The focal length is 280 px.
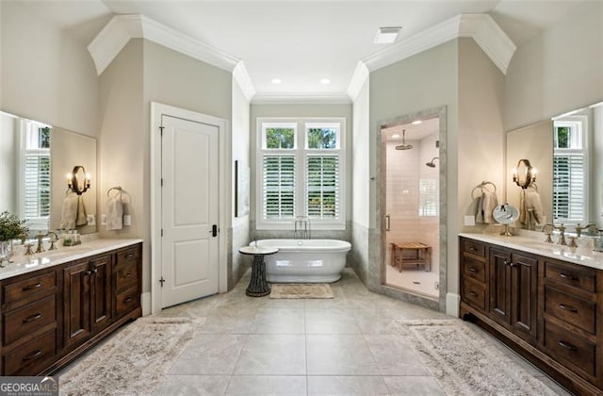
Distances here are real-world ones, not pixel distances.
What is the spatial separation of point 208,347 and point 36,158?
240cm

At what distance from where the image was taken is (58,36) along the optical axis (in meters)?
2.83

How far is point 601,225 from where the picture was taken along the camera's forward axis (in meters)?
2.38

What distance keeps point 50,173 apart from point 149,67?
158 cm

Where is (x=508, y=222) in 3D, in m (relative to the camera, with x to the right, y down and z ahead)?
(2.26, 0.26, 3.03)

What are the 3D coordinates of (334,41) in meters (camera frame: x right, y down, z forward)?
(0.43, -2.02, 3.57)

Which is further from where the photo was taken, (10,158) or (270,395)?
(10,158)

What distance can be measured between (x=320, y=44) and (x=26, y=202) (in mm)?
3613

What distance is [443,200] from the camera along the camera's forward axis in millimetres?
3367

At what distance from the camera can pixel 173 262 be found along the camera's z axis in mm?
3516

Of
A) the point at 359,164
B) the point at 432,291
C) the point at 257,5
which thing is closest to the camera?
the point at 257,5

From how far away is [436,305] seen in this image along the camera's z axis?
3412 mm

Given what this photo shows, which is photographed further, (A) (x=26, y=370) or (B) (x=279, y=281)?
(B) (x=279, y=281)

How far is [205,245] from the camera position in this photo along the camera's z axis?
150 inches

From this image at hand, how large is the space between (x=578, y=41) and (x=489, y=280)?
2410mm

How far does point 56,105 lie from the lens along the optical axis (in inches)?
111

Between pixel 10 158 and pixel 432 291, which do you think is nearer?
pixel 10 158

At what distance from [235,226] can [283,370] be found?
8.04 ft

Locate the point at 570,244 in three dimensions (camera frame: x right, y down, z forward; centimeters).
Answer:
(246, 43, 253)

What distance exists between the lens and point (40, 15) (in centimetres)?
261

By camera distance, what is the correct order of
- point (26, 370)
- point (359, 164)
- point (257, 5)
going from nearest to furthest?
point (26, 370)
point (257, 5)
point (359, 164)

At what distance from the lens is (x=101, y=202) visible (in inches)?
130

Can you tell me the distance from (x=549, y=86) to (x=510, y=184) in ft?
3.53
